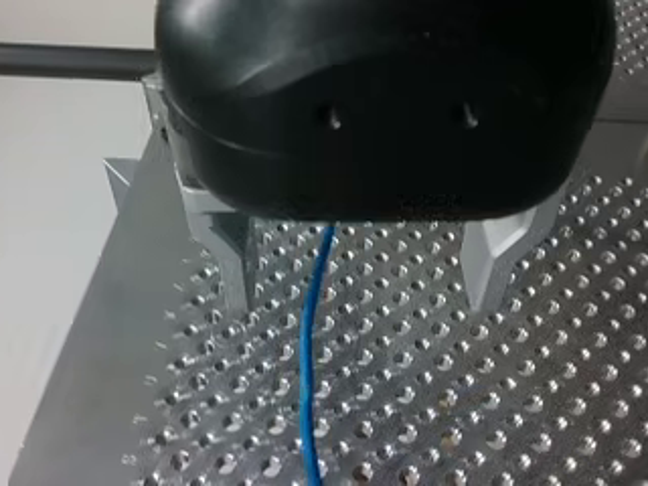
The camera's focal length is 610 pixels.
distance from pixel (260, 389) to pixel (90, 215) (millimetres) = 1168
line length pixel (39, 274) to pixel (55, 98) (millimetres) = 587
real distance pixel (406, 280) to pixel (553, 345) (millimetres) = 81
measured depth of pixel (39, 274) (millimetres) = 1244
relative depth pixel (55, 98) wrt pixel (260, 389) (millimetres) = 1322
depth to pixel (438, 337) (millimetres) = 308
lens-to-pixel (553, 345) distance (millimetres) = 306
